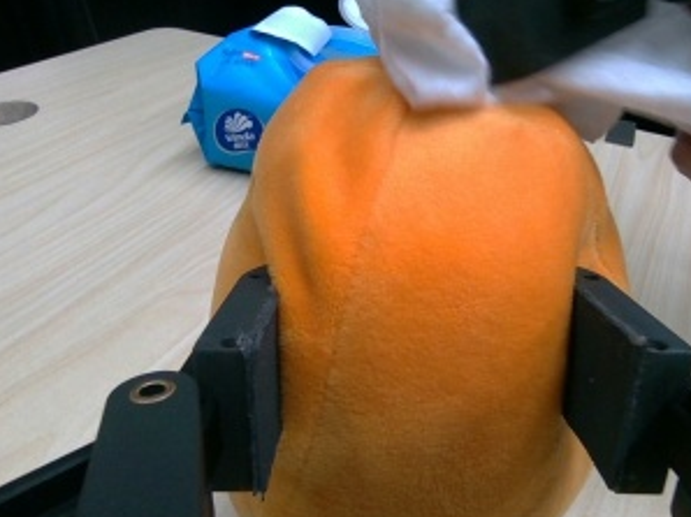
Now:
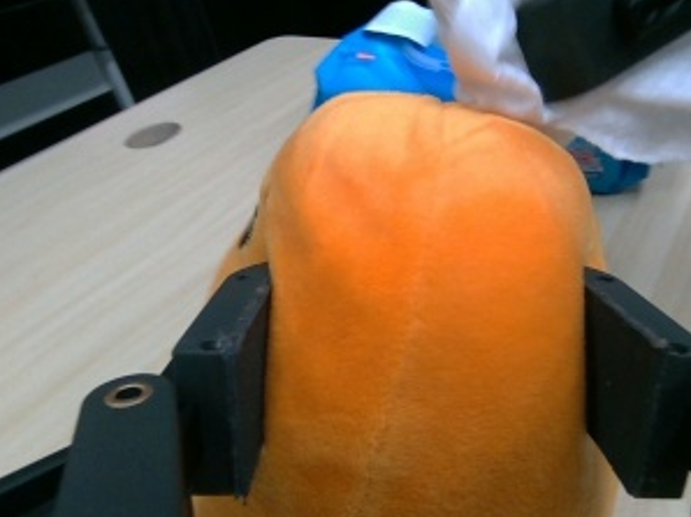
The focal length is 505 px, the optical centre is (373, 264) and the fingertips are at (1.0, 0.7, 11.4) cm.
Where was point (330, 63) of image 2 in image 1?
[211, 60]
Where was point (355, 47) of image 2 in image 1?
[241, 46]
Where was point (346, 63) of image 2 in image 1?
[230, 61]
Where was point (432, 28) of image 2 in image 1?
[321, 37]
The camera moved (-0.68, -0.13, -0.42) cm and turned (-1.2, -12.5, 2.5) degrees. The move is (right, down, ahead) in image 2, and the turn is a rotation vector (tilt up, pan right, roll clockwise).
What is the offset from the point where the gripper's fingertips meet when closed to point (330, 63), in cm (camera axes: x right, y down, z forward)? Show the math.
Same point in image 1: (211, 60)
Lens distortion: small, but the parallax is too slight for a reliable depth
Estimated depth ≈ 31.9 cm
Right of the camera = (x − centre x) × depth ÷ focal length = (330 − 373) × 31.9 ÷ 505 = -2.7 cm
Down from the camera = (y − centre y) × depth ÷ focal length = (63 − 264) × 31.9 ÷ 505 = -12.7 cm
From the fingertips = (right, down, depth) − fingertips = (-2.7, -12.7, 31.9) − (1.0, 0.7, 11.4) = (-3.7, -13.4, 20.5) cm
Between the fingers? no
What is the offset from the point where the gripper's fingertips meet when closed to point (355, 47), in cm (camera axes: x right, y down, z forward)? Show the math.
Same point in image 1: (241, 46)
Lens distortion: small, but the parallax is too slight for a reliable depth
Estimated depth ≈ 31.9 cm
Right of the camera = (x − centre x) × depth ÷ focal length = (355 − 373) × 31.9 ÷ 505 = -1.1 cm
Down from the camera = (y − centre y) × depth ÷ focal length = (47 − 264) × 31.9 ÷ 505 = -13.7 cm
From the fingertips = (right, down, depth) − fingertips = (-1.1, -13.7, 31.9) − (1.0, 0.7, 11.4) = (-2.1, -14.4, 20.5) cm
Between the fingers? no
